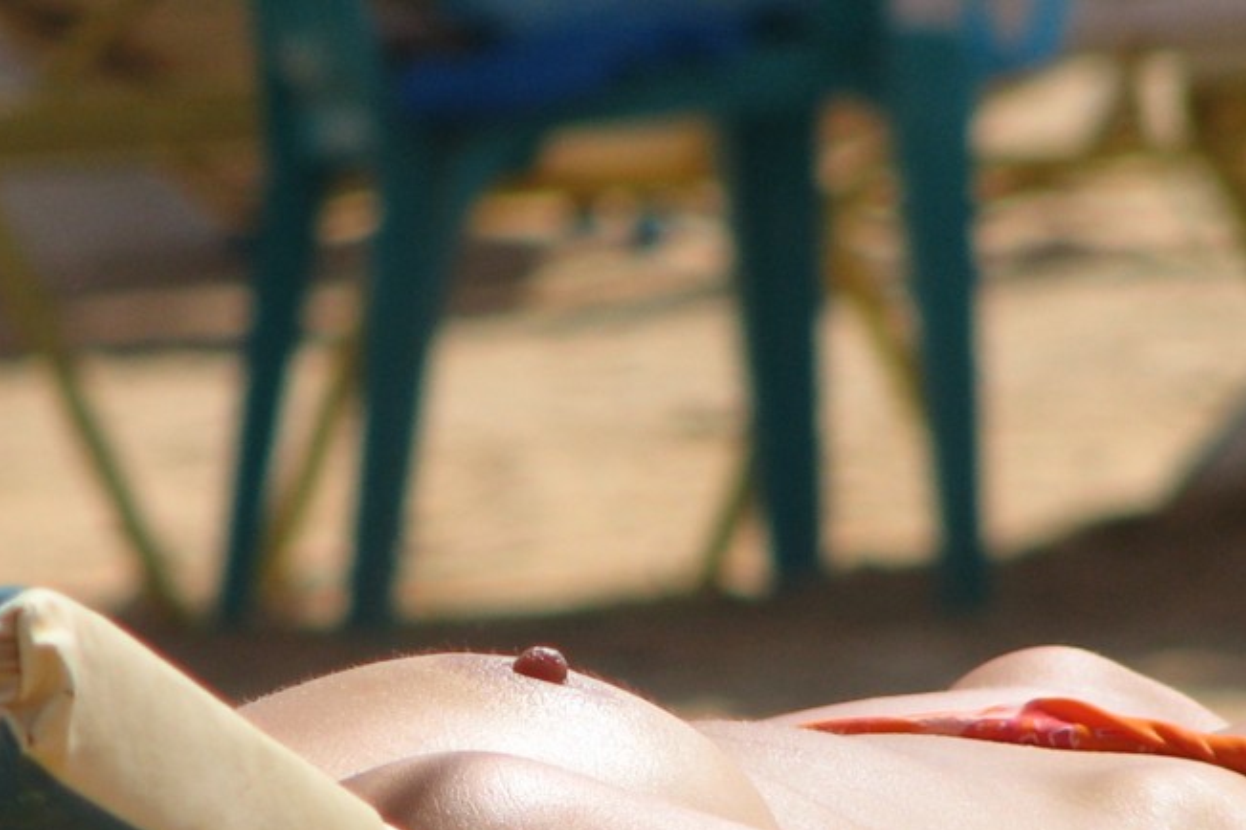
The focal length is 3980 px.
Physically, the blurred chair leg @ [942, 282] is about 0.42 meters in length.
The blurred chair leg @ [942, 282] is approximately 0.04 meters in width.
